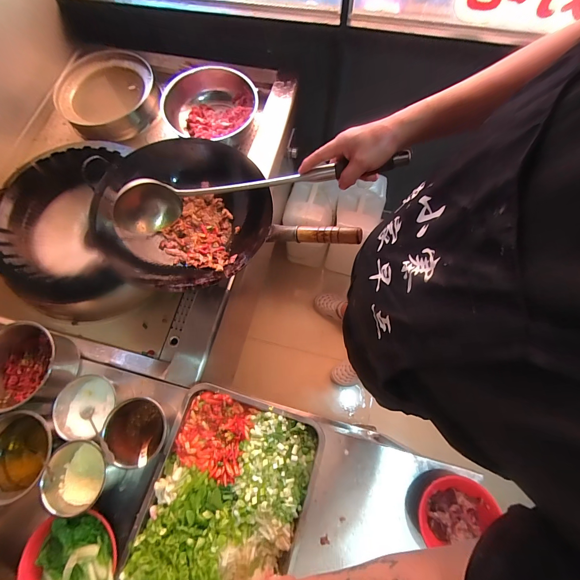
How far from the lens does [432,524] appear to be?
516 millimetres

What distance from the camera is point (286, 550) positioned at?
502 millimetres

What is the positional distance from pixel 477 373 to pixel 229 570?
1.811 ft

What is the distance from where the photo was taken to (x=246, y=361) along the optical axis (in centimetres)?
135.5

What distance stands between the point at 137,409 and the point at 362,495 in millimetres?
475

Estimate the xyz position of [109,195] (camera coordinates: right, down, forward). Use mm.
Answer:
(-349, -184, 561)

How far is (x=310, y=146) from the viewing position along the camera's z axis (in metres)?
1.084

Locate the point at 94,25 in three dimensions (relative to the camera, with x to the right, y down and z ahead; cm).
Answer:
(-69.3, -93.8, 102.8)

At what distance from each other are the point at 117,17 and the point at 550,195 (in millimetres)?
1407

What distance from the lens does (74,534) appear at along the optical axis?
0.519m

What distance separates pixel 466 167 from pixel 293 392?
1271 millimetres

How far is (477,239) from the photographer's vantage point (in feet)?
0.715

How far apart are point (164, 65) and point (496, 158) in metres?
1.172

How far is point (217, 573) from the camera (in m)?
0.477

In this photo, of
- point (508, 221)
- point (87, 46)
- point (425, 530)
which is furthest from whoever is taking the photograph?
point (87, 46)

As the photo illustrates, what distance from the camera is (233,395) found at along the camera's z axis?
58.3 cm

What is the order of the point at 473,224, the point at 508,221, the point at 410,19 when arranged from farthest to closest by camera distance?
the point at 410,19, the point at 473,224, the point at 508,221

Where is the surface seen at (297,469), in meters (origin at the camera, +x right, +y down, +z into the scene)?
(0.013, 0.332, 0.535)

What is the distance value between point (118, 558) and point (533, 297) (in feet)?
2.404

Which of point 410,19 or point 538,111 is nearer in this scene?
point 538,111

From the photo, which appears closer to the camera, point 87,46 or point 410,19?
point 410,19

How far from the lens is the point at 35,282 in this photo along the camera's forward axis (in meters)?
0.685

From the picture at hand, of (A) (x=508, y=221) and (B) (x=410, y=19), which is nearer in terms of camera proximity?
(A) (x=508, y=221)
